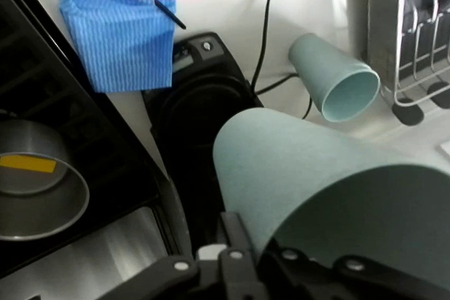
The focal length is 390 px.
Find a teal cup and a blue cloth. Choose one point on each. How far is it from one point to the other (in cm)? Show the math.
Teal cup: pixel (339, 79), depth ≈ 54.1 cm
Blue cloth: pixel (121, 30), depth ≈ 54.1 cm
Difference across the image ≈ 30.9 cm
Depth difference = 54.1 - 54.1 = 0.0 cm
Distance = √(difference across the image² + depth difference²) = √(30.9² + 0.0²) = 30.9 cm
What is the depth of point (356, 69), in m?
0.537
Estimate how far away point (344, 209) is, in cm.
20.0
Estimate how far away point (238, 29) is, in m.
0.600
